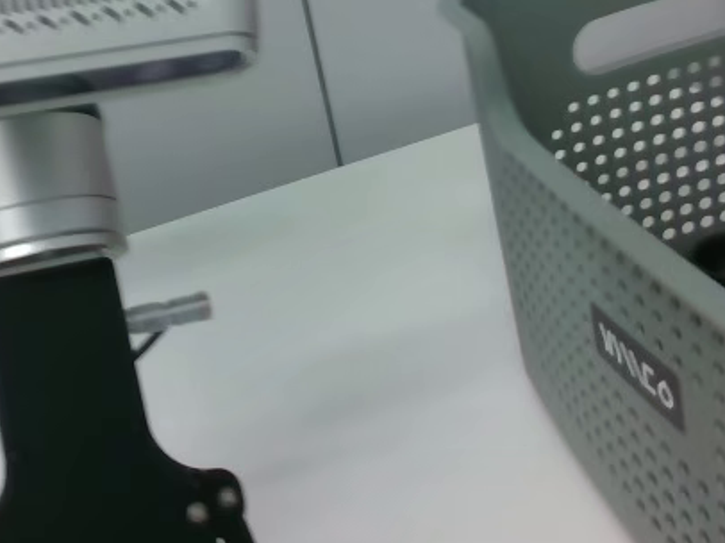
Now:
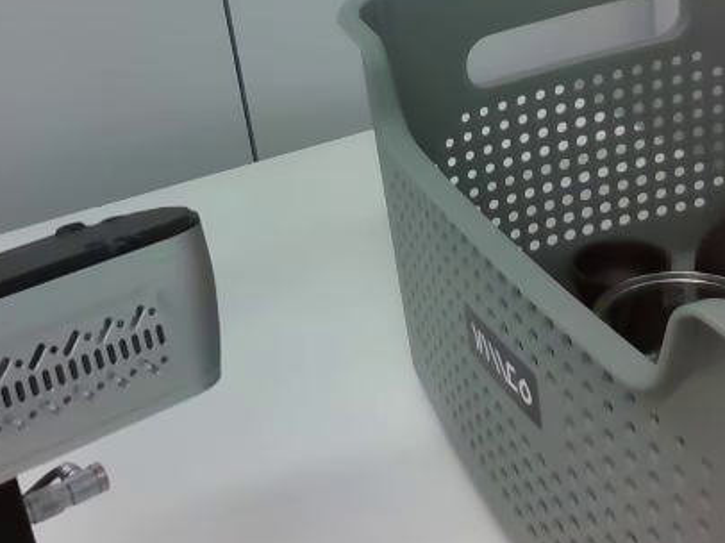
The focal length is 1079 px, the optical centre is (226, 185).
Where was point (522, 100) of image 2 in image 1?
[633, 87]
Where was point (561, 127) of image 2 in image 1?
[675, 114]
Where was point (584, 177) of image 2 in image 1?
[702, 166]
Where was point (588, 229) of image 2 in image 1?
[707, 221]
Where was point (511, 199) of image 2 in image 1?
[624, 191]
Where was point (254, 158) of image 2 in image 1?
[339, 162]
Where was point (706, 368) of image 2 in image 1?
out of view
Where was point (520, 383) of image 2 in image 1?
[660, 385]
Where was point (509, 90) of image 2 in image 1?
[620, 76]
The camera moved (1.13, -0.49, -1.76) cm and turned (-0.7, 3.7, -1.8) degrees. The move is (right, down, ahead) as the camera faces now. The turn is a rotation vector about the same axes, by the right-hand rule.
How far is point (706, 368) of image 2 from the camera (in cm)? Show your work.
In image 1: out of view, so can't triangulate
Depth: about 25.2 cm
